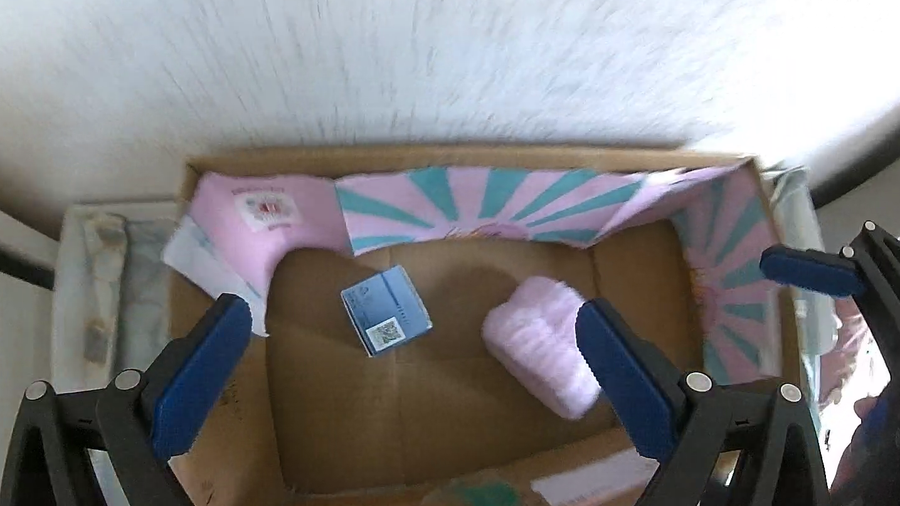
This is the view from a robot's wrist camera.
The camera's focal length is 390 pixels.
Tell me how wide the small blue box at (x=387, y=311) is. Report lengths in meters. 0.042 meters.
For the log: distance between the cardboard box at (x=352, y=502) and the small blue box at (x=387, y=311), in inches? 4.8 inches.
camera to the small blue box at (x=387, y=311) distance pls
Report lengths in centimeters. 21.4 centimeters.
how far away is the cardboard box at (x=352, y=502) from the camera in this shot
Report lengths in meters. 0.181 meters.
